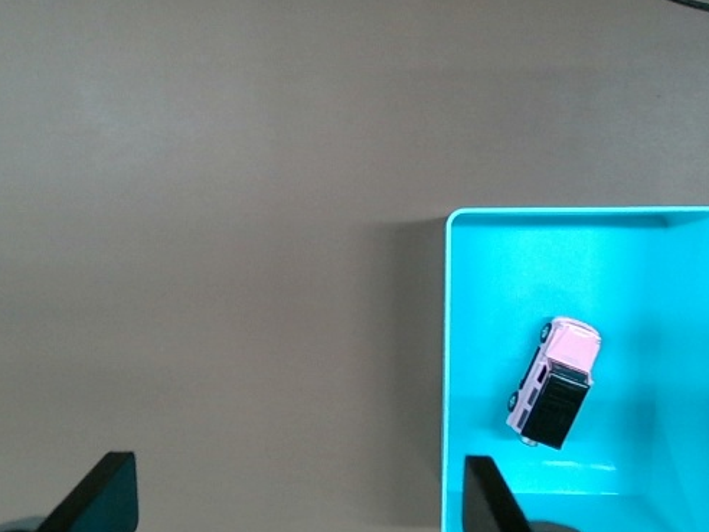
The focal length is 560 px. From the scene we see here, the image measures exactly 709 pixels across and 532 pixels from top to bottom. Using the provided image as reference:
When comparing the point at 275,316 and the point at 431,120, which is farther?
the point at 275,316

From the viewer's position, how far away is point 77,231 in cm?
59.2

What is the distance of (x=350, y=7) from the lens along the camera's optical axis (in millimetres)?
547

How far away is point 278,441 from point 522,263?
32.4cm

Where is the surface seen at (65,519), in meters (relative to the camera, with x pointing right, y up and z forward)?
(-0.061, -0.054, 0.115)

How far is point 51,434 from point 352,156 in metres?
0.464

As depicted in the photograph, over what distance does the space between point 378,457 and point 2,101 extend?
55.5 cm

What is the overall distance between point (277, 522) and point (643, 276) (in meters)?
0.475

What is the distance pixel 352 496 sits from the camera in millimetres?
616

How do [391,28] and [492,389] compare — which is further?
[492,389]

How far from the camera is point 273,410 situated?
1.993 feet

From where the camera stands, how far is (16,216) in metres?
0.594

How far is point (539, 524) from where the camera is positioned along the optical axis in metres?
0.560

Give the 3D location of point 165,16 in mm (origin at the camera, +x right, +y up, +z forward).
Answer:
(-192, 253, 557)

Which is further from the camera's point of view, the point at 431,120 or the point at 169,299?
the point at 169,299

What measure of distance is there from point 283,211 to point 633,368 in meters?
0.399

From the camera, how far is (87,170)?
1.912ft

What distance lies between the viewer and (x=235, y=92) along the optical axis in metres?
0.564

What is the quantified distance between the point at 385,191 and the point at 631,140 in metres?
0.246

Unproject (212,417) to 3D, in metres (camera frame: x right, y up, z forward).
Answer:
(-0.157, -0.167, 0.613)

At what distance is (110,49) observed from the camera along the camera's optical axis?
0.564 m
